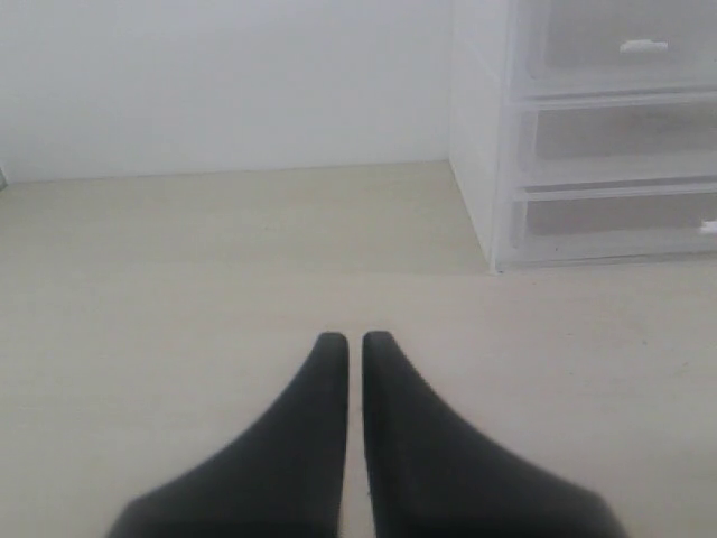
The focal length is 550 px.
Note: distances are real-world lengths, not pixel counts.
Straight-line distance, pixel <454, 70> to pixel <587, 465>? 0.419 m.
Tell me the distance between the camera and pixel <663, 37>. 0.378 m.
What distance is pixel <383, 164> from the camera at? 0.675 m.
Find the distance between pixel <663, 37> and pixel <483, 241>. 0.203 m.
